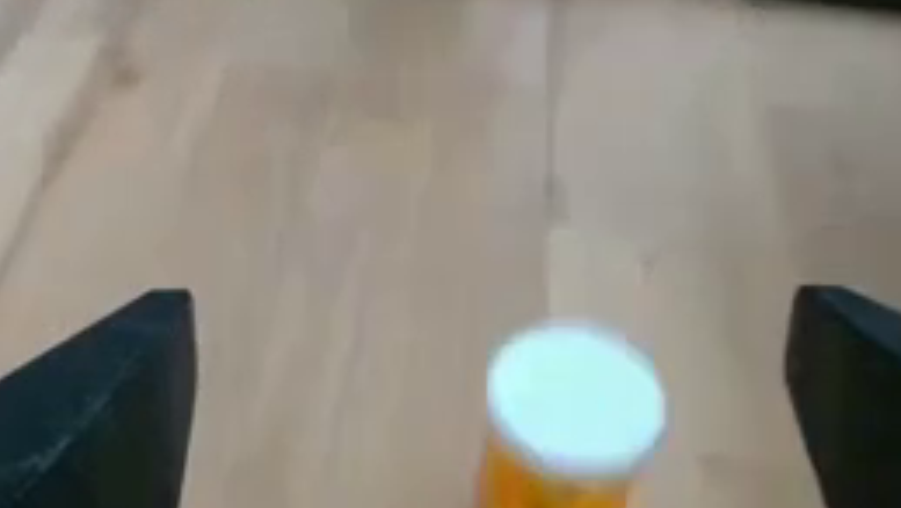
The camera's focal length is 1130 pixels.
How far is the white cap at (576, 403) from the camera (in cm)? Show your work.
True size ≈ 4.3 cm
Edge pixels: (488, 403), (662, 403)
Size in pixels = 662 - 488 = 174 px
Depth = focal length * true size / size in pixels = 1130 * 4.3 / 174 = 27.9 cm
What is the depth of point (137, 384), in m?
0.086
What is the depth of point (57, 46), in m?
0.496
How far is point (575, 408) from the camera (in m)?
0.277
